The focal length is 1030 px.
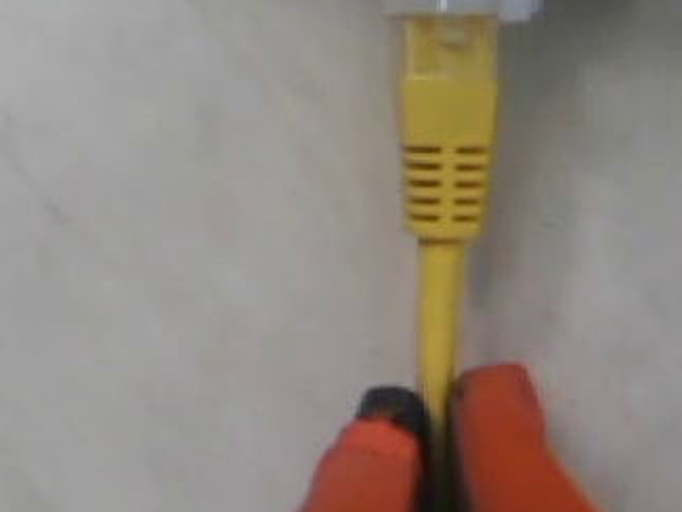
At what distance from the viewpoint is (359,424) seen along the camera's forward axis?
106 mm

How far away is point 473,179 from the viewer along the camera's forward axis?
116 mm

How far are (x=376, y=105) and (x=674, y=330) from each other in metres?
0.05

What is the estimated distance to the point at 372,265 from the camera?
14.3 cm

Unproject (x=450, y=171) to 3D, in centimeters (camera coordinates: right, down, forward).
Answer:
(1.2, -1.0, 11.6)

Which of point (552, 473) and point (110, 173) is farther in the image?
point (110, 173)

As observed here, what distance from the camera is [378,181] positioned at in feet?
0.47

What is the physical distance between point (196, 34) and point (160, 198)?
0.02 metres

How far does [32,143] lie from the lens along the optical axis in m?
0.14

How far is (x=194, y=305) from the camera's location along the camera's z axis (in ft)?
0.47

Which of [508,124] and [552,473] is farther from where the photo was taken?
[508,124]

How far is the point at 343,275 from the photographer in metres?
0.14

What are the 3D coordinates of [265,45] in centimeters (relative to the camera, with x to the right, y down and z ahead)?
(-1.0, -2.9, 14.0)

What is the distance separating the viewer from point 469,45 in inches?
4.40

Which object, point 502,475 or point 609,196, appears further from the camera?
point 609,196

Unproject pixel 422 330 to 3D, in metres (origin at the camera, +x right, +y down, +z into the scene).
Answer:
(0.010, 0.009, 0.121)

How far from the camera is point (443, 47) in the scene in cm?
11.2

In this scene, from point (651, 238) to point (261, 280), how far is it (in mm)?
55
